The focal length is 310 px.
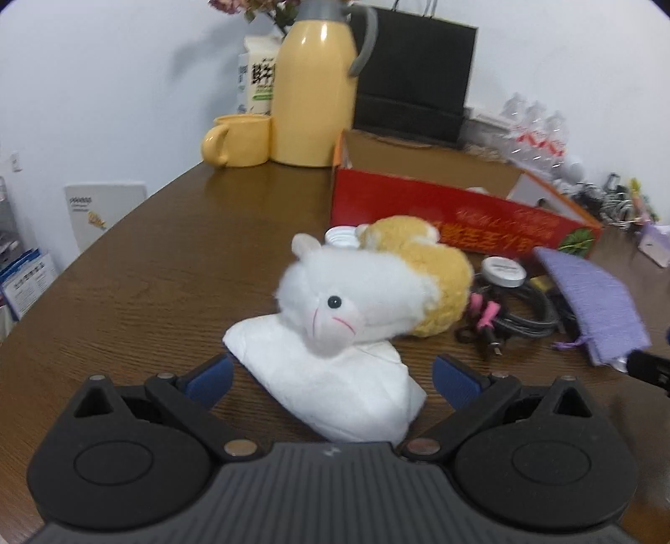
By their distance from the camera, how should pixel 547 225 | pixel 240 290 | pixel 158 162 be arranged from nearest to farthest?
pixel 240 290 < pixel 547 225 < pixel 158 162

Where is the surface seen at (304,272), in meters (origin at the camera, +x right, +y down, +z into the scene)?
(-0.015, -0.004, 0.163)

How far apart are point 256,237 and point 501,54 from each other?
0.72 m

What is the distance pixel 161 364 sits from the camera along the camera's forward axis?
0.16m

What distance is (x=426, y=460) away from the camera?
2.19 inches

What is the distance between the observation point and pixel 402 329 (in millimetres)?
172

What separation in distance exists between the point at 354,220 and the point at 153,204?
252mm

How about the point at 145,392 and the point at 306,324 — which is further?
the point at 306,324

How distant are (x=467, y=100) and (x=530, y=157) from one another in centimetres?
20.4

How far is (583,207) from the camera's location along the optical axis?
24.71 inches

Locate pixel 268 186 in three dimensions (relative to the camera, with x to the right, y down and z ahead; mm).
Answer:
(-88, -127, 405)

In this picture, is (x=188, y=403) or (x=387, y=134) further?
(x=387, y=134)

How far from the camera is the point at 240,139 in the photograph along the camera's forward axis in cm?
43.7

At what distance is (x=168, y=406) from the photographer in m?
0.07

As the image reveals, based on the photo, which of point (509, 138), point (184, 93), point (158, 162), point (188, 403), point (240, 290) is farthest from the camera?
point (158, 162)

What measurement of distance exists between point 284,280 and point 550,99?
0.83 metres

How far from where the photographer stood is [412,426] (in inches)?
5.91

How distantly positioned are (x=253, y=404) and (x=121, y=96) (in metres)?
0.95

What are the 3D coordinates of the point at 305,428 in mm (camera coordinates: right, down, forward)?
(-14, 75, 145)

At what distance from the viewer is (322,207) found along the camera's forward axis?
1.188ft

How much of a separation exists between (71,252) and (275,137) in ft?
3.71

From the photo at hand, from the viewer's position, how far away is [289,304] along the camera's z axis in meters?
0.16

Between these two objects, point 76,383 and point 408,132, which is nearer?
point 76,383
